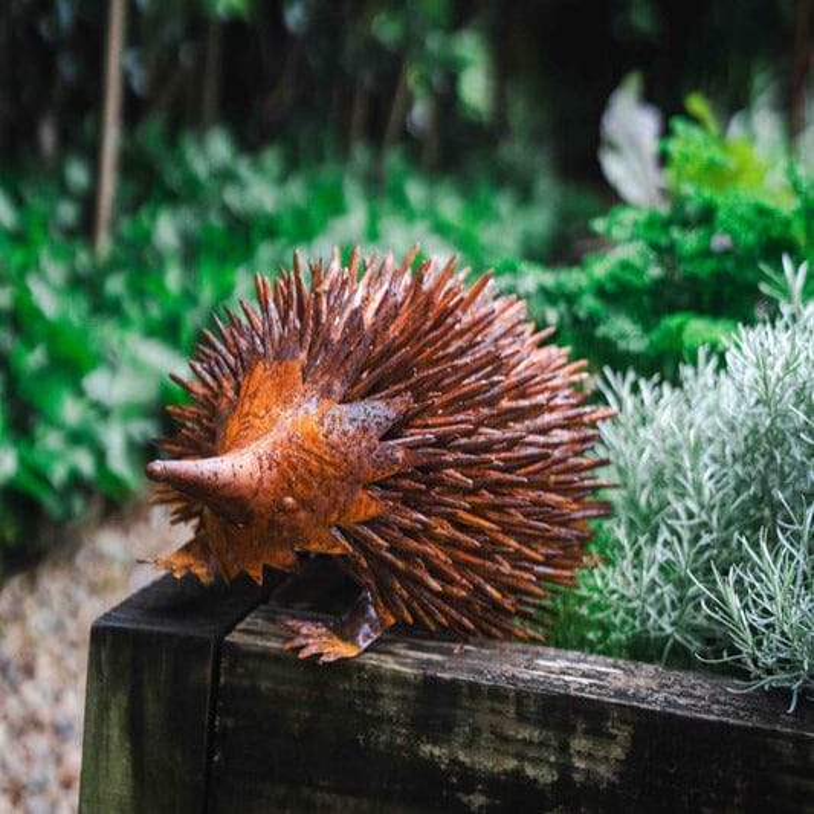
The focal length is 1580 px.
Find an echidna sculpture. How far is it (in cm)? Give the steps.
Pixel: (385, 448)
Opposite edges: (170, 411), (605, 507)
Span in the image = √((605 − 170)² + (507 − 411)²) = 445 px
True span ≈ 27.0 cm
Distance = focal length × true span ÷ span in the image = 1580 × 27.0 ÷ 445 = 95.9 cm
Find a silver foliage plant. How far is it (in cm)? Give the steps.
Pixel: (717, 506)
Opposite edges: (692, 652), (784, 258)
Span in the image = √((784 − 692)² + (652 − 258)²) = 405 px
True span ≈ 27.0 cm
Distance = focal length × true span ÷ span in the image = 1580 × 27.0 ÷ 405 = 105.3 cm
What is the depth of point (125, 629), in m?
0.99
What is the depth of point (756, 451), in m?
1.05
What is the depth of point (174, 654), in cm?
99.1
